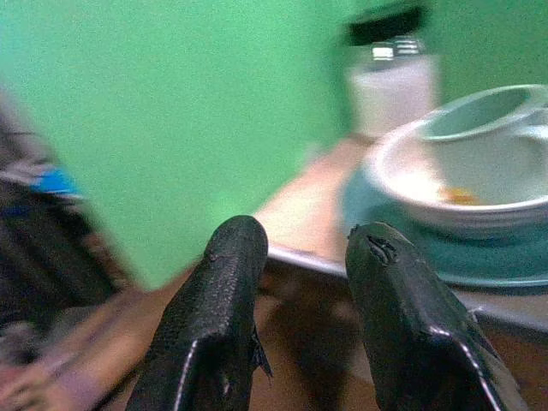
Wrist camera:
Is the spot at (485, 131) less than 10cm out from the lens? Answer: no
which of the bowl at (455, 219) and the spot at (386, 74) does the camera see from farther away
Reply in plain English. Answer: Of the two, the bowl at (455, 219) and the spot at (386, 74), the farther is the spot at (386, 74).
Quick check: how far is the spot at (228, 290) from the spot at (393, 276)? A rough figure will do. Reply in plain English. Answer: The spot at (228, 290) and the spot at (393, 276) sit about 3cm from each other.
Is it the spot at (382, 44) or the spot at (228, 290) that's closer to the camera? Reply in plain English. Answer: Comparing the spot at (382, 44) and the spot at (228, 290), the smaller distance from the camera belongs to the spot at (228, 290).
